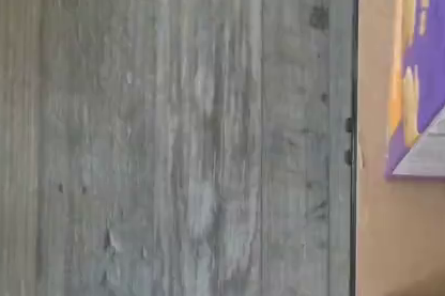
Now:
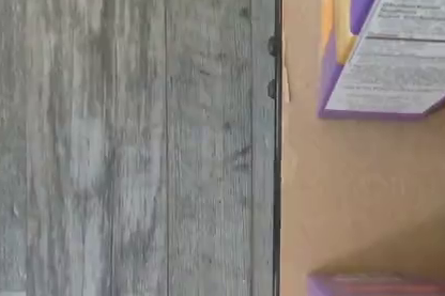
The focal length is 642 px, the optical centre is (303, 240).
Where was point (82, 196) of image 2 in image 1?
[196, 241]
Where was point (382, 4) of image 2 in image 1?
[440, 119]
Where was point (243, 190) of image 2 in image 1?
[321, 236]
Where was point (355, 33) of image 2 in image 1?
[420, 132]
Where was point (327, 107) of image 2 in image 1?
[394, 173]
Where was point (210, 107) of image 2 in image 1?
[295, 171]
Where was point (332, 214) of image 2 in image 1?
[396, 254]
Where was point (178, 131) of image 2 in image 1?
[270, 190]
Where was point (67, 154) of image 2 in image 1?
[185, 209]
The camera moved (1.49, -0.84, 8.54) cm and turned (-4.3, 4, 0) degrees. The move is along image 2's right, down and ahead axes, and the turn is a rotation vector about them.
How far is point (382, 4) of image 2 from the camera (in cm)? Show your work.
Same point in image 1: (440, 119)
Lens distortion: small
With the camera's turn undone = (440, 119) rotated by (4.3, -4, 0) degrees = (396, 70)
Disparity in y = 70 - 4 = 66 px
Pixels from centre = 70 - 240 = -170 px
Depth = (focal length · move down - pixels from centre · move ahead) / disparity = (642 · (-0.84) - (-170) · 8.54) / 66 = (-539.28 - (-1451.8)) / 66 = 912.52 / 66 = 13.8 cm
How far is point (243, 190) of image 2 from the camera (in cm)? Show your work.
Same point in image 1: (321, 236)
Lens distortion: small
With the camera's turn undone = (321, 236) rotated by (4.3, -4, 0) degrees = (276, 188)
Disparity in x = 276 - 243 = 33 px
Pixels from centre = 276 - 303 = -27 px
Depth = (focal length · move right - pixels from centre · move ahead) / disparity = (642 · 1.49 - (-27) · 8.54) / 33 = (956.58 - (-230.58)) / 33 = 1187.16 / 33 = 36.0 cm
